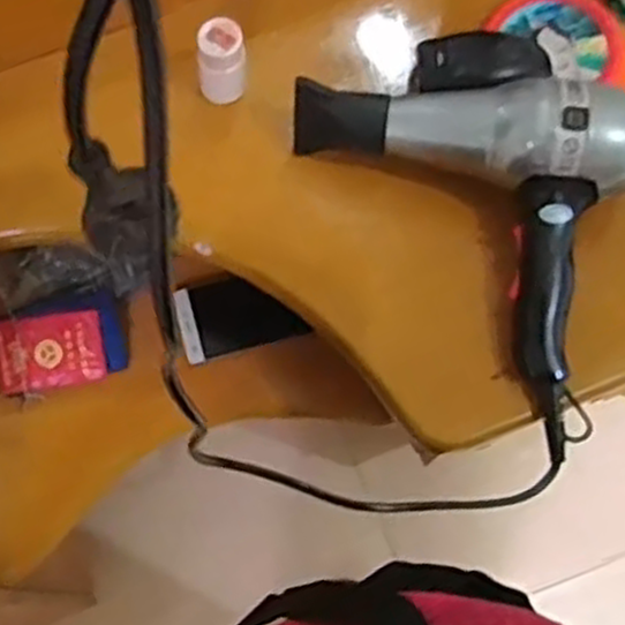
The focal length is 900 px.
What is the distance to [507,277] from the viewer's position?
0.657 metres

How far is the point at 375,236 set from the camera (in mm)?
666

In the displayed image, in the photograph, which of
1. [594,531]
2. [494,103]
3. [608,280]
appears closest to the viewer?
[494,103]

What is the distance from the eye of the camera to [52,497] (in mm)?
765

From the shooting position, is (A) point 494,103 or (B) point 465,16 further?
(B) point 465,16

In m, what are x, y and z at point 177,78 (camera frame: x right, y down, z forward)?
(-0.108, -0.186, 0.719)

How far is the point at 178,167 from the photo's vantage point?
0.693 m

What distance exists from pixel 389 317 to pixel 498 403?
99 millimetres

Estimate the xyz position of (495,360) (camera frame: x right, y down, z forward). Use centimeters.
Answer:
(13.1, 3.5, 65.5)

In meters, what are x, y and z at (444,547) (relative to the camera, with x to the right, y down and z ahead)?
(0.184, 0.329, 1.255)

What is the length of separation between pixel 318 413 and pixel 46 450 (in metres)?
0.244

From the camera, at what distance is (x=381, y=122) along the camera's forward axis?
654 millimetres

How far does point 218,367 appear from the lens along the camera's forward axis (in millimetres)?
782

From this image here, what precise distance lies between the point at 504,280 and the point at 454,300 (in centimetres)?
3.7

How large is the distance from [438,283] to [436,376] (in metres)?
0.068

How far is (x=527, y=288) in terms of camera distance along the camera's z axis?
2.142 feet

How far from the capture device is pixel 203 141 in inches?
27.44

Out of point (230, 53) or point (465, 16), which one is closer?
point (230, 53)

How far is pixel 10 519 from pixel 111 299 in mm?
205

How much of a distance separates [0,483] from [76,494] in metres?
0.071

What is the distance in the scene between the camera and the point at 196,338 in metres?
0.785

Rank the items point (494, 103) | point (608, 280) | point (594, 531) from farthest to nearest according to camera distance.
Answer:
point (594, 531), point (608, 280), point (494, 103)

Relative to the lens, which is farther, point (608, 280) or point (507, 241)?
point (608, 280)
